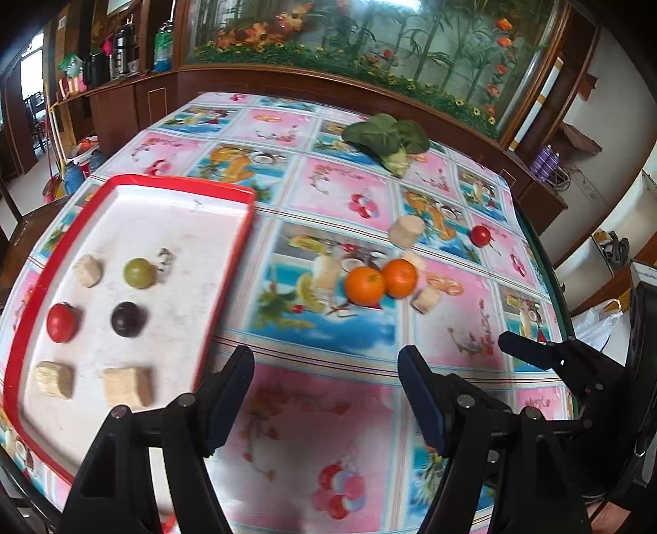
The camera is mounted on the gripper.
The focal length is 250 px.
Not the pixel distance, the real one: how far is the fruit-print tablecloth located at (451, 313) from the red-rimmed white tray located at (229, 263)?

215 mm

Compute the depth of the fruit-print tablecloth located at (451, 313) in camera coordinates.

237 mm

Quick one: depth of point (451, 255)?

287 mm

Measure how far the dark plum located at (128, 319) and the green leafy vegetable located at (386, 136) are from each other.

396 mm

Please give distance of the small red tomato located at (481, 235) from the green grape located at (138, 272).

400 mm

How far are point (241, 309) and point (451, 255) from each other?

251 mm

